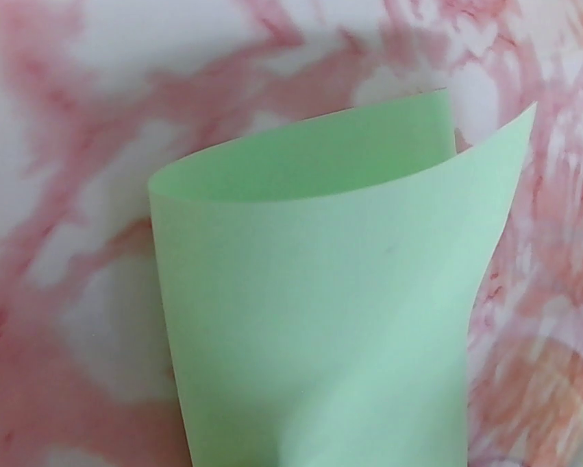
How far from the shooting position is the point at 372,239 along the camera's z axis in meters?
0.098

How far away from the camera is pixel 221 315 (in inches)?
3.00

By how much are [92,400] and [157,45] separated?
0.180 ft

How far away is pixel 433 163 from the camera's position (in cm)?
11.3

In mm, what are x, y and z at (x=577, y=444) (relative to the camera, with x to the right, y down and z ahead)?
(356, 250, 438)

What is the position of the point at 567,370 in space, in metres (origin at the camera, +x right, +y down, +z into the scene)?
(0.199, 0.094, 0.275)

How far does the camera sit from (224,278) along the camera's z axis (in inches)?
2.99

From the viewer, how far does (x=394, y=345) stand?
4.37 inches

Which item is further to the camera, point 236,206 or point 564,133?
point 564,133

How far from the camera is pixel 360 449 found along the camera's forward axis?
0.358 feet

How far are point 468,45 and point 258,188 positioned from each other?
88mm

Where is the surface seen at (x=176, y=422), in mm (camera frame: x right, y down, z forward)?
(-20, 32, 73)

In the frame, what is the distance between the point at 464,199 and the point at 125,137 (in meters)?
0.096

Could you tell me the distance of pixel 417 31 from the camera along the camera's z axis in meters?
0.105

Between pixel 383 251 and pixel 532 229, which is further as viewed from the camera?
pixel 532 229

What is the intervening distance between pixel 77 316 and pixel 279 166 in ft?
0.140

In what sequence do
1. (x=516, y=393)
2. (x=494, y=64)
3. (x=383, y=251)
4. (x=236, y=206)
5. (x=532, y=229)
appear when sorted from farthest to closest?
(x=516, y=393) > (x=532, y=229) > (x=494, y=64) > (x=383, y=251) > (x=236, y=206)

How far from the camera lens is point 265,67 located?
0.253 ft

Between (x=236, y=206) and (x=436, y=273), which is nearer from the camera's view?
(x=236, y=206)

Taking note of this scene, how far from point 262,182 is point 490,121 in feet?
0.308

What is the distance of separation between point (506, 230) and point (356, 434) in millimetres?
91

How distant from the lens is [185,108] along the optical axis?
0.068m

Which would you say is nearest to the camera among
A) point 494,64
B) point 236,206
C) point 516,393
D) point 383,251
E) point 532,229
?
point 236,206
